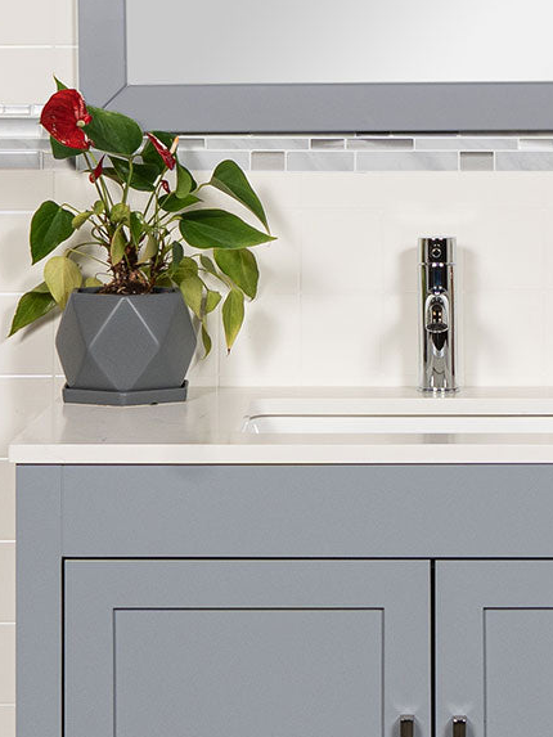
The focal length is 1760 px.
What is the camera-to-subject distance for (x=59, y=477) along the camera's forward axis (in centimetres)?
190

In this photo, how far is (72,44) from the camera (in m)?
2.38

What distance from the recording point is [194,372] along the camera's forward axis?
2.38m

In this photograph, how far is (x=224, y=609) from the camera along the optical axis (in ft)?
6.24

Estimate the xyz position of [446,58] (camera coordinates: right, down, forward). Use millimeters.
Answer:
(225, -407, 2316)

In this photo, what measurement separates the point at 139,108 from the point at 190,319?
329 mm

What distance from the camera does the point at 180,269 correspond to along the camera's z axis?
2251 millimetres

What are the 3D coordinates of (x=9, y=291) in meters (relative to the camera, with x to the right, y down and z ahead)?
(-0.36, -0.10, 2.41)

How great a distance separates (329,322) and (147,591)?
59 centimetres

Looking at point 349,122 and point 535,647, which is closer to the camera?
point 535,647

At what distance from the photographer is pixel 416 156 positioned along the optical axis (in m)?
2.35

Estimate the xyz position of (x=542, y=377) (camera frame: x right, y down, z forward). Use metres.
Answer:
(0.36, 0.01, 2.35)

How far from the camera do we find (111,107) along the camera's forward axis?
236 centimetres

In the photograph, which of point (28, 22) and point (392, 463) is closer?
point (392, 463)

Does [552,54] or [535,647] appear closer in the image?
[535,647]

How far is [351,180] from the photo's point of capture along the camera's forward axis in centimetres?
236

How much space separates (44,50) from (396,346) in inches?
24.0

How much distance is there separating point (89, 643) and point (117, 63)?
0.82 metres

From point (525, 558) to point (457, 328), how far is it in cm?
54

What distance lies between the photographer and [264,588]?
6.22 feet

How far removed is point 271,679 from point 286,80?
2.75 ft
